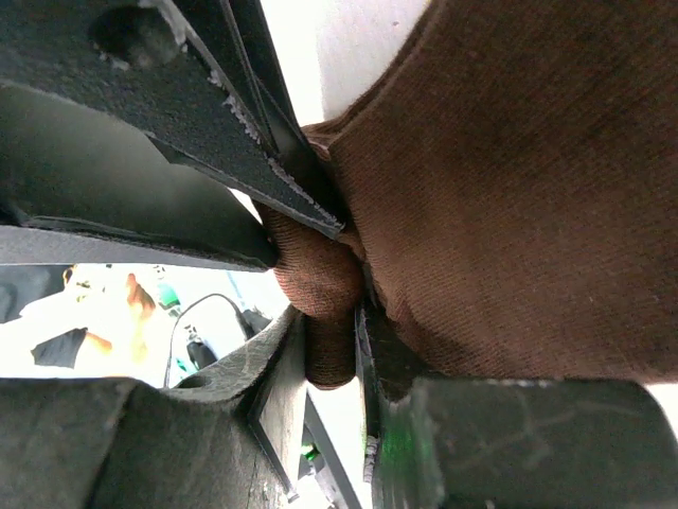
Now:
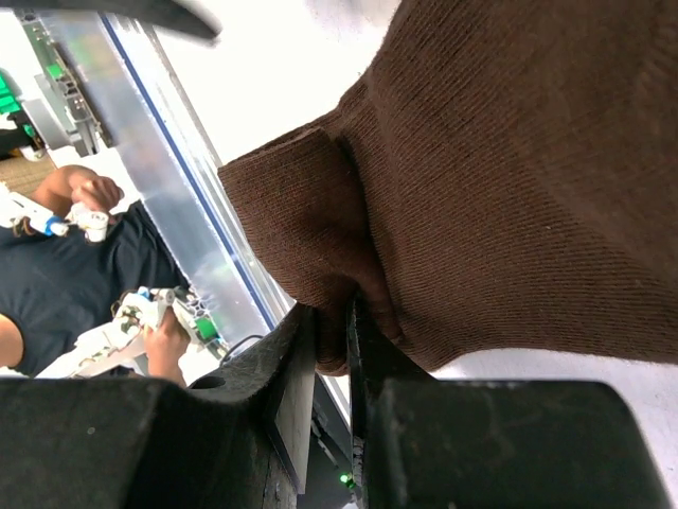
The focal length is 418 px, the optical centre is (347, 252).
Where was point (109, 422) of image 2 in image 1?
on the gripper
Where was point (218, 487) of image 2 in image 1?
on the gripper
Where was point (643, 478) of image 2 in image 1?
on the gripper
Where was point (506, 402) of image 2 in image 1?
on the gripper
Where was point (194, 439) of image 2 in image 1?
on the gripper
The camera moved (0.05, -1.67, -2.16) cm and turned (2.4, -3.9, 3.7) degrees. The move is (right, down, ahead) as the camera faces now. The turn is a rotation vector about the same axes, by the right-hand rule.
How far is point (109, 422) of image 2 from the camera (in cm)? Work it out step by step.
Same point in image 1: it moves with the camera, so can't triangulate
Depth by eye ≈ 3.2 cm
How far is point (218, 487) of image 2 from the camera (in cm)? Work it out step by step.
Same point in image 1: it moves with the camera, so can't triangulate
Depth by eye ≈ 5.0 cm
